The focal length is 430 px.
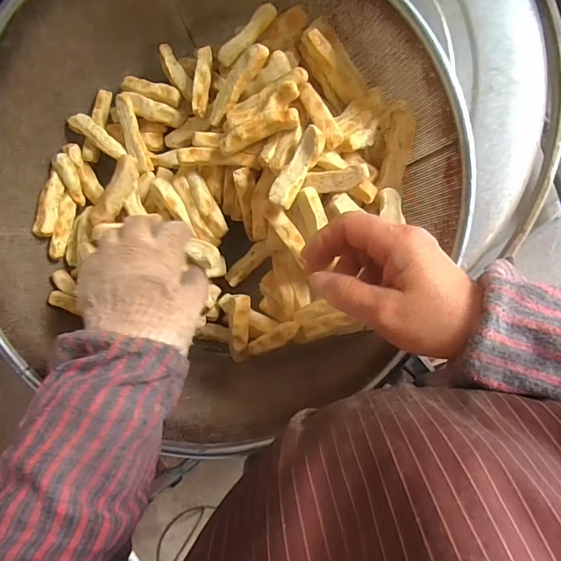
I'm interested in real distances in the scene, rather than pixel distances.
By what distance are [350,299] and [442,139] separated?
174 mm

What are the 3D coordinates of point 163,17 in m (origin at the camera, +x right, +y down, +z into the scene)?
(-0.119, -0.268, 0.434)

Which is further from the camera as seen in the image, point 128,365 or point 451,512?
point 128,365

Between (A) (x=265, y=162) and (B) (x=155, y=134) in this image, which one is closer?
(A) (x=265, y=162)

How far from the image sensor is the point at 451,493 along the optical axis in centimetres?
15.6

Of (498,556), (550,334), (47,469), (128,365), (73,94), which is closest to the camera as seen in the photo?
(498,556)

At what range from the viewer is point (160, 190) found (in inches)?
16.56

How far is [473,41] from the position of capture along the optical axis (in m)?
0.432

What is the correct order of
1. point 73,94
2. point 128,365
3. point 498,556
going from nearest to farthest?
point 498,556 < point 128,365 < point 73,94

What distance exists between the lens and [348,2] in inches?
14.38

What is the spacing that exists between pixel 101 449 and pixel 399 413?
0.193 m

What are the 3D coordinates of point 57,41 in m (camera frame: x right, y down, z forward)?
(-0.215, -0.231, 0.411)

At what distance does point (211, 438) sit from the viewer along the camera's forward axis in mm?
368

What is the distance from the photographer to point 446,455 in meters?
0.176

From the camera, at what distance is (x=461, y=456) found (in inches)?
6.86

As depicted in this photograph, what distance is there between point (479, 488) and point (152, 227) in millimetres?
301

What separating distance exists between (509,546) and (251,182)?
0.336 m

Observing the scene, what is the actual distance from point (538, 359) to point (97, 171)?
450 millimetres

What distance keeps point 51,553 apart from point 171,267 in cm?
20.2

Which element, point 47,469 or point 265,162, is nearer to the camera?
point 47,469

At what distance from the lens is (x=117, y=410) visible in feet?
0.960

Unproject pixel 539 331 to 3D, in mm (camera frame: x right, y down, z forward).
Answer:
(145, 28, 237)

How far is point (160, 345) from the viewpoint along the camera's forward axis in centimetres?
31.9
